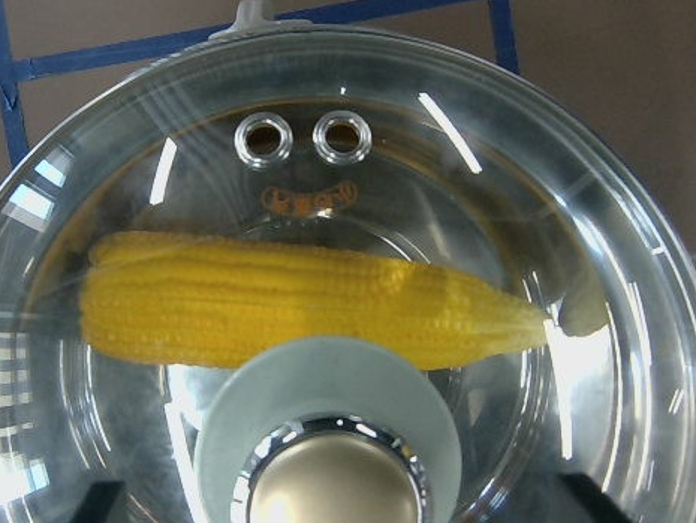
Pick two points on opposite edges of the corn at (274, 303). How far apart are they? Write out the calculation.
Actual span ≈ 17.4 cm
Endpoints: (81, 294), (543, 317)
Apparent span = √((543 - 81)² + (317 - 294)²) = 463 px
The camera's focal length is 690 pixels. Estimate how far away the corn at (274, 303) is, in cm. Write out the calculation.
Distance = focal length × actual span / apparent span = 690 × 17.4 / 463 = 25.9 cm
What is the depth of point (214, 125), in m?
0.221
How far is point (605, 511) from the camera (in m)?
0.126
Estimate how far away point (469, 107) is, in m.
0.213
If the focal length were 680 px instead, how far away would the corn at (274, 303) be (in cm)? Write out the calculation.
Distance = focal length × actual span / apparent span = 680 × 17.4 / 463 = 25.6 cm
